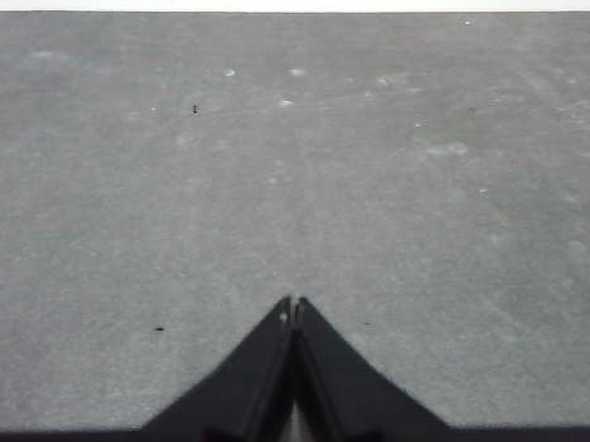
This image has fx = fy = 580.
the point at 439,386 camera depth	253 millimeters
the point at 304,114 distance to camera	461 millimeters
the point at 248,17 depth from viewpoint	654 millimeters
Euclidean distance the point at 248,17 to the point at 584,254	464 millimeters
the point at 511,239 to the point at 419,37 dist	348 millimeters
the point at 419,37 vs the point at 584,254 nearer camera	The point at 584,254
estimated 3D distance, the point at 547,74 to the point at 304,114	246 millimeters
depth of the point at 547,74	540 millimeters
